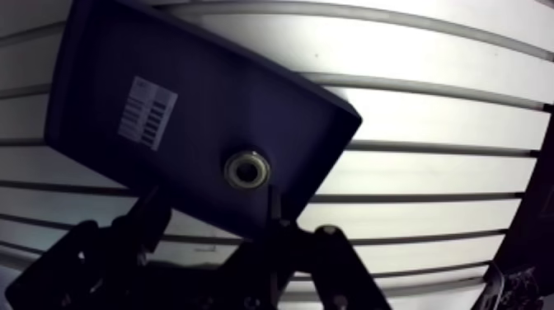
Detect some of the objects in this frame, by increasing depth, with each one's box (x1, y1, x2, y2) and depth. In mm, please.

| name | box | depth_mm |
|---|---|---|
| dark blue plastic tray | [45, 0, 361, 237] | 216 |
| metal ring | [224, 151, 270, 190] | 238 |

